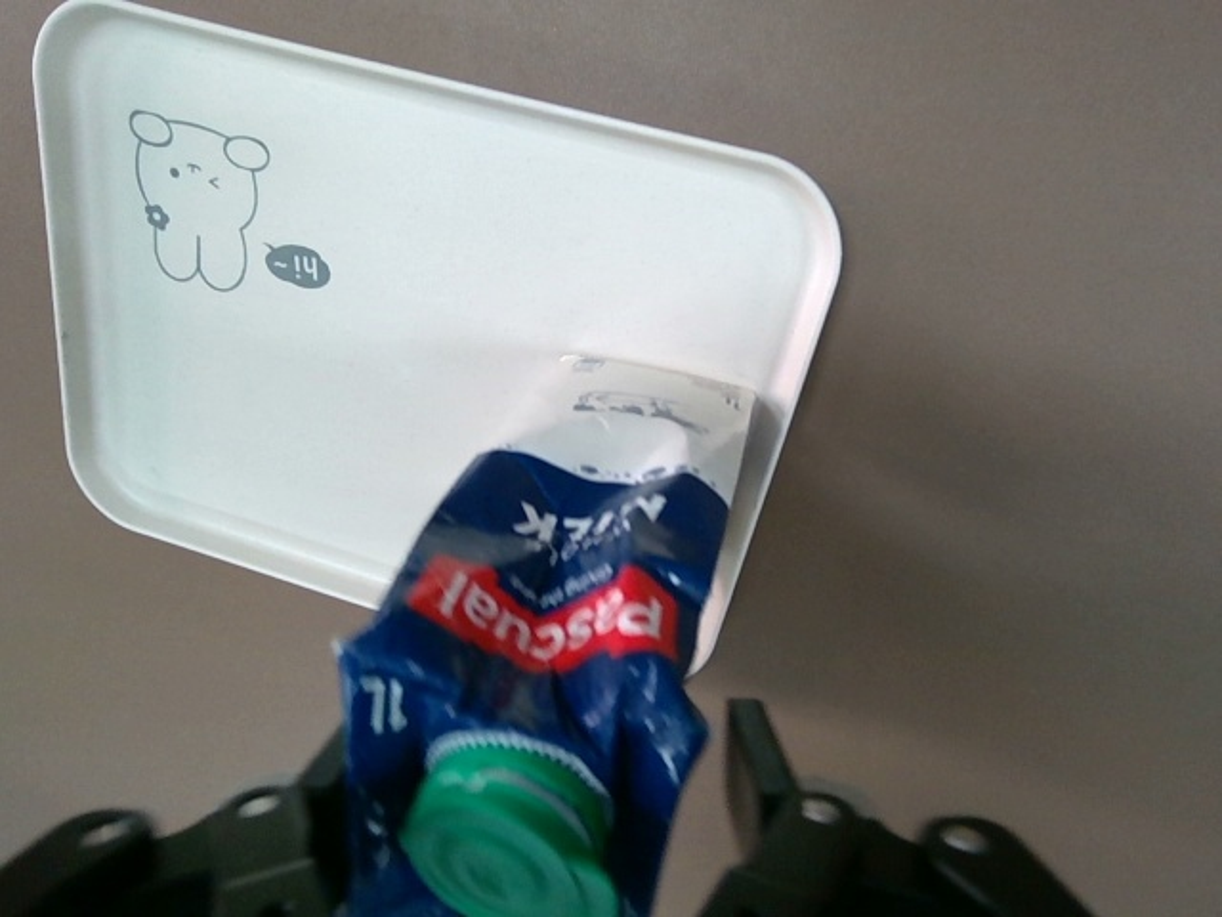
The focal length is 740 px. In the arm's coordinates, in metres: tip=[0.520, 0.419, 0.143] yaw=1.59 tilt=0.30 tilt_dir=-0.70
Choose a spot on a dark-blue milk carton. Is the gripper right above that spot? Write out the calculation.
Dark-blue milk carton: at (556, 633)
Spot straight below the gripper: (657, 490)
Offset right in the image ≈ 0.004 m
Offset up in the image ≈ 0.036 m (as if seen from straight overhead; perspective puts the point's pixel below the landing spot)
Image right, in the arm's axes = (cos(yaw), sin(yaw)) = (cos(1.59), sin(1.59)) = (-0.019, 1.000)
Image up, in the arm's axes = (-sin(yaw), cos(yaw)) = (-1.000, -0.019)
Move = offset right × image right + offset up × image up = 0.004 × (-0.019, 1.000) + 0.036 × (-1.000, -0.019) = (-0.036, 0.003) m
Goal = tip + move = (0.520, 0.419) + (-0.036, 0.003) = (0.484, 0.422) m
Length of the move = √((-0.036)² + 0.003²) = 0.036 m
Lined up (within 0.02 m)? 0.036 ≥ 0.02, so no
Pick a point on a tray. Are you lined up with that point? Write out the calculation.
Tray: at (384, 287)
Spot straight below the gripper: (657, 490)
Offset right in the image ≈ -0.109 m
Offset up in the image ≈ 0.079 m
Image right, in the arm's axes = (cos(yaw), sin(yaw)) = (cos(1.59), sin(1.59)) = (-0.019, 1.000)
Image up, in the arm's axes = (-sin(yaw), cos(yaw)) = (-1.000, -0.019)
Move = offset right × image right + offset up × image up = -0.109 × (-0.019, 1.000) + 0.079 × (-1.000, -0.019) = (-0.077, -0.111) m
Goal = tip + move = (0.520, 0.419) + (-0.077, -0.111) = (0.443, 0.308) m
Length of the move = √((-0.077)² + (-0.111)²) = 0.135 m
Lined up (within 0.02 m)? 0.135 ≥ 0.02, so no
